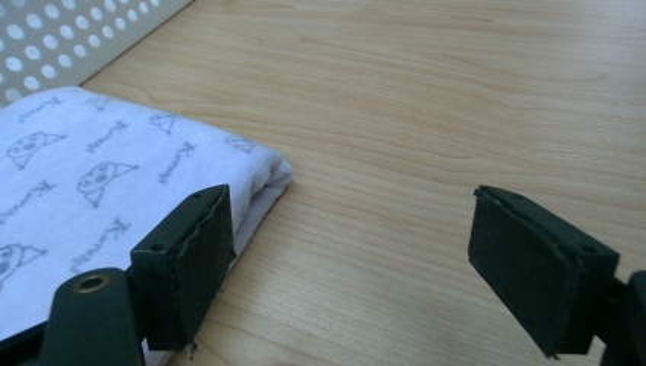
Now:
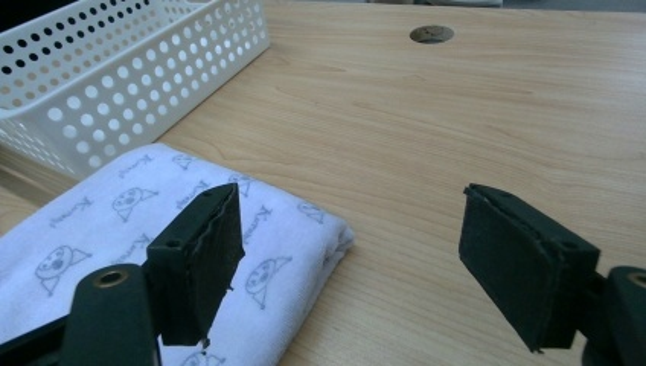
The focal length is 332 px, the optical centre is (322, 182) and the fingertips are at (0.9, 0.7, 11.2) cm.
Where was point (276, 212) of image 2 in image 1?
[200, 147]
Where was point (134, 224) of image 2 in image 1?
[33, 171]
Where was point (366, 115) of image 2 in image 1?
[314, 50]
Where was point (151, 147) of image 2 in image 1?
[62, 90]
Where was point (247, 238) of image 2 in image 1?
[167, 177]
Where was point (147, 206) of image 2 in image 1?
[50, 151]
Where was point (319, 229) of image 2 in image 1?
[245, 158]
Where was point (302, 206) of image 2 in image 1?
[231, 139]
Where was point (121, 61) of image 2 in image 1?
out of view
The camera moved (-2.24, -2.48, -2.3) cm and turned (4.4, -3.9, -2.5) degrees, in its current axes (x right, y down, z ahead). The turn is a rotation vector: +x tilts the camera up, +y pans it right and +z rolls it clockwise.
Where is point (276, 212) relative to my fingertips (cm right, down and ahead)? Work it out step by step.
Same point in image 1: (200, 147)
Lens distortion: small
With the camera's turn undone = (200, 147) rotated by (-4.4, 3.9, 2.5) degrees = (227, 168)
Disparity in x = 227 − 276 = -49 px
Pixels from centre = 227 − 322 = -95 px
Depth = (focal length × move right − pixels from centre × move ahead) / disparity = (332 × (-2.24) − (-95) × (-2.3)) / (-49) = (-743.68 − 218.5) / (-49) = -962.18 / (-49) = 19.6 cm
Right of the camera = (x − centre x) × depth / focal length = (276 − 322) × 19.6 / 332 = -2.7 cm
Down from the camera = (y − centre y) × depth / focal length = (212 − 182) × 19.6 / 332 = 1.8 cm
Offset = (right, down, depth) − fingertips = (-2.7, 1.8, 19.6) − (0.9, 0.7, 11.2) = (-3.6, 1.1, 8.4) cm
Between the fingers? no
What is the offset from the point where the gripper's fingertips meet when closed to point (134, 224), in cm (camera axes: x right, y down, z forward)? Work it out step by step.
Same point in image 1: (33, 171)
Lens distortion: small
With the camera's turn undone = (33, 171) rotated by (-4.4, 3.9, 2.5) degrees = (71, 185)
Disparity in x = 71 − 134 = -63 px
Pixels from centre = 71 − 322 = -251 px
Depth = (focal length × move right − pixels from centre × move ahead) / disparity = (332 × (-2.24) − (-251) × (-2.3)) / (-63) = (-743.68 − 577.3) / (-63) = -1320.98 / (-63) = 21.0 cm
Right of the camera = (x − centre x) × depth / focal length = (134 − 322) × 21.0 / 332 = -11.9 cm
Down from the camera = (y − centre y) × depth / focal length = (224 − 182) × 21.0 / 332 = 2.7 cm
Offset = (right, down, depth) − fingertips = (-11.9, 2.7, 21.0) − (0.9, 0.7, 11.2) = (-12.8, 2.0, 9.8) cm
Between the fingers? no
